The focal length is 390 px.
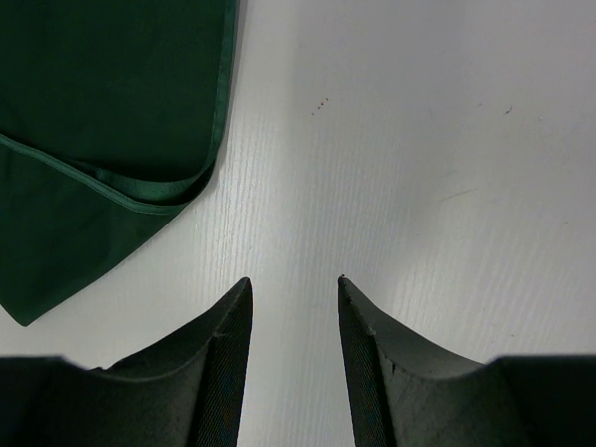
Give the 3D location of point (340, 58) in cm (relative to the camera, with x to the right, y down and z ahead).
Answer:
(2.5, -9.6, 22.8)

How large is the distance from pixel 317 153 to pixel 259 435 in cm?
23.2

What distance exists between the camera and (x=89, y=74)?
0.27m

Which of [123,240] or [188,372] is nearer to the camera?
[188,372]

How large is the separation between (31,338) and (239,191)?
0.25 meters

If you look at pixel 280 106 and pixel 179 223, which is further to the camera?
pixel 179 223

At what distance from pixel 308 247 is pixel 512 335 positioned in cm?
14.2

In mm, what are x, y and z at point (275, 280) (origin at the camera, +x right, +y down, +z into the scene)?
(-16, 40, 275)

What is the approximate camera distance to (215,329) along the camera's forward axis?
92mm

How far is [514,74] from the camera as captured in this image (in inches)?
8.27

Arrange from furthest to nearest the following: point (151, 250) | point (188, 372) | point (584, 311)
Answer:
point (151, 250) > point (584, 311) > point (188, 372)

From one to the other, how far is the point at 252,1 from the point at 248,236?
0.481 feet

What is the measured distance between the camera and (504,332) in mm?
247

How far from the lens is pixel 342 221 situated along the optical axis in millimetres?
252

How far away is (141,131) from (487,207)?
0.23 m

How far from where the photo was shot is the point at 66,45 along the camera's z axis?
263 mm

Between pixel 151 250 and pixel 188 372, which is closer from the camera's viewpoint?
pixel 188 372

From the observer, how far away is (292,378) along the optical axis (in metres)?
0.29

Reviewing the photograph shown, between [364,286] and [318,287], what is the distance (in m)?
0.03

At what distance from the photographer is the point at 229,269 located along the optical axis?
28.1 cm

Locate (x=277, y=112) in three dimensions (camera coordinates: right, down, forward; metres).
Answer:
(-0.013, -0.069, 0.244)

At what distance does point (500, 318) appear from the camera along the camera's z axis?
24.5cm

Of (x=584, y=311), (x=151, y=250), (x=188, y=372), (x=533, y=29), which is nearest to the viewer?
(x=188, y=372)
